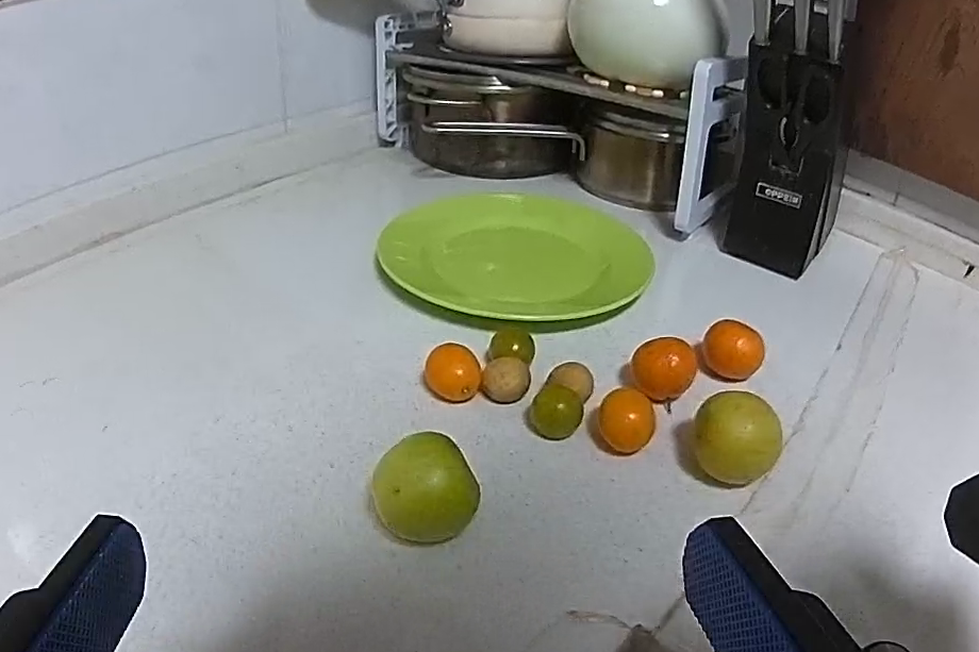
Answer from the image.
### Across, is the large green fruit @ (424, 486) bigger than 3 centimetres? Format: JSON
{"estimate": true}

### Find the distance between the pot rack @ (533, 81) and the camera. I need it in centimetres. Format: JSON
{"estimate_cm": 59.9}

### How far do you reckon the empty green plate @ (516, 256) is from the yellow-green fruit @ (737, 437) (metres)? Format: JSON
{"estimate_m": 0.270}

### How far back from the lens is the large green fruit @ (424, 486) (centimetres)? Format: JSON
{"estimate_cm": 27.7}

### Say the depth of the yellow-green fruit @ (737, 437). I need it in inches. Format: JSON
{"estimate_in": 11.8}

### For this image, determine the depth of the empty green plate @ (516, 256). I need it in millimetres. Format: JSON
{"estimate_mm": 530}

